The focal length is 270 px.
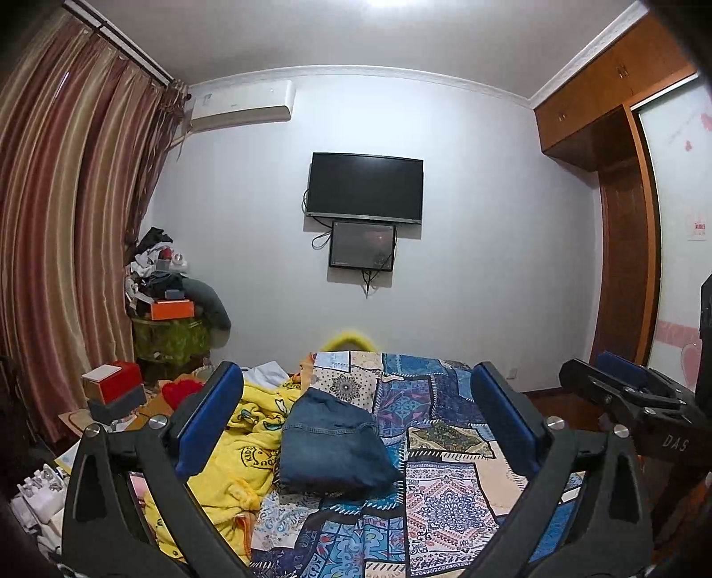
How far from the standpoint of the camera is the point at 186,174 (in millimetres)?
1701

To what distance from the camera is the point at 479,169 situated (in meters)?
1.696

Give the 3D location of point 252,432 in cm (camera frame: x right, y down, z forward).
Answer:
(-26.7, 37.3, 59.3)

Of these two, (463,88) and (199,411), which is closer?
(199,411)

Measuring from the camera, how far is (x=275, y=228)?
1.732 metres

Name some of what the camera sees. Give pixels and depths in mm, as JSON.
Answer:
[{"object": "black TV", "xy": [365, 187], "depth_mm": 1642}, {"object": "crumpled yellow blanket", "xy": [232, 449], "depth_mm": 504}, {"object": "patchwork bedspread", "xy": [445, 494], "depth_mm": 400}, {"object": "folded jeans", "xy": [332, 445], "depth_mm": 500}]

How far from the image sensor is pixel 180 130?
1.668 m

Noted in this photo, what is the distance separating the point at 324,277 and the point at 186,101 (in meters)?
2.017

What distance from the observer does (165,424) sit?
69 millimetres

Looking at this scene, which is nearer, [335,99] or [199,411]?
[199,411]

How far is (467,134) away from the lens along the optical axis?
1.679 metres

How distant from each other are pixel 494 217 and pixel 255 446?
6.265 feet

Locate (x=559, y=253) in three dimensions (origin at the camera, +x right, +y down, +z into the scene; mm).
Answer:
(1622, -268, 1737)

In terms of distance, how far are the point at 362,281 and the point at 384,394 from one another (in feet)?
3.191

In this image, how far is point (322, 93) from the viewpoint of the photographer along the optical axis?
1659mm

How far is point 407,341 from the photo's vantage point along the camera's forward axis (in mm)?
1790

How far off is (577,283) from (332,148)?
2230mm
